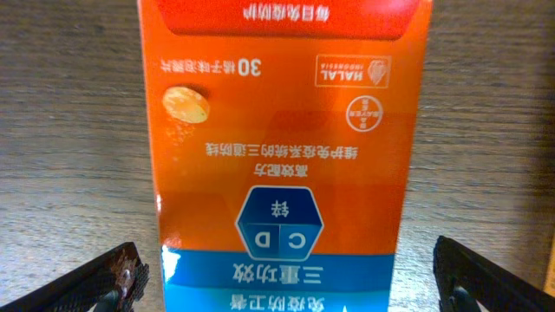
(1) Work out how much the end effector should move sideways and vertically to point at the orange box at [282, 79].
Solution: Right by 0 cm, up by 6 cm
